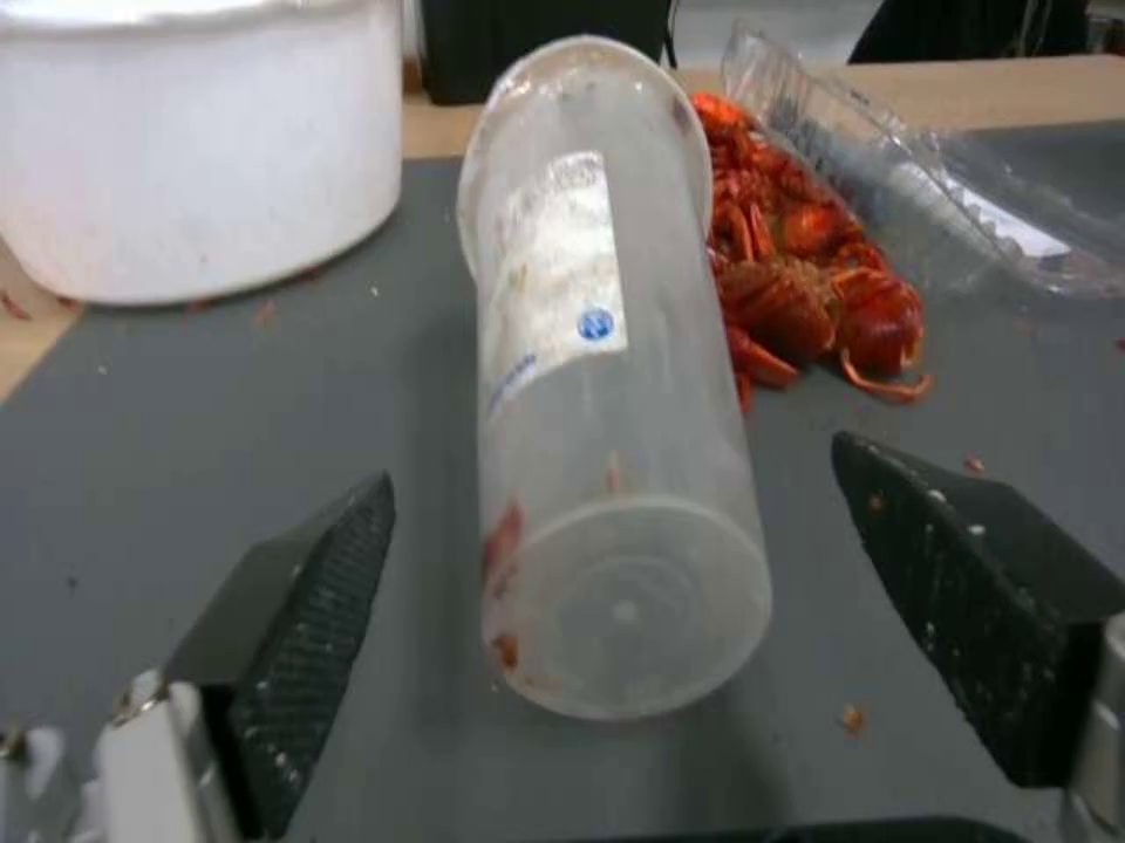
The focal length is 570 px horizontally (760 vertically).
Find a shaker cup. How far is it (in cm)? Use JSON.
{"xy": [609, 398], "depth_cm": 10.7}
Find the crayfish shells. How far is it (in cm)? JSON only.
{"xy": [810, 293], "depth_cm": 21.4}
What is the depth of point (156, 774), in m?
0.063
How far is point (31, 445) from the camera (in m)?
0.197
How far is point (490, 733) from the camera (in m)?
0.131
